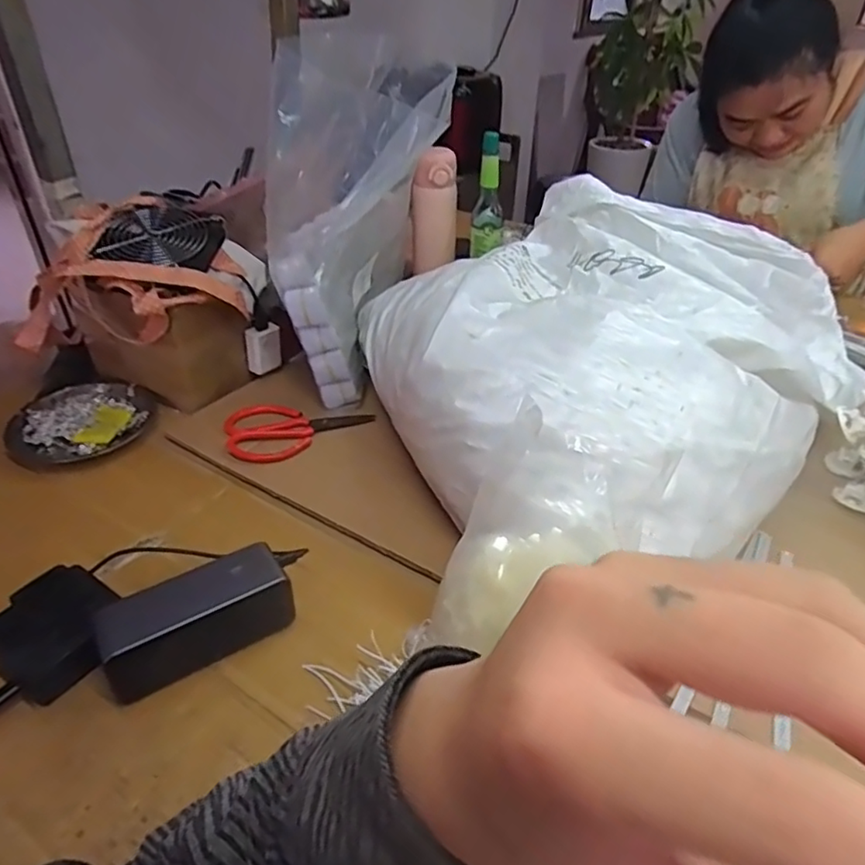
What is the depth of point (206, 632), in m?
0.416
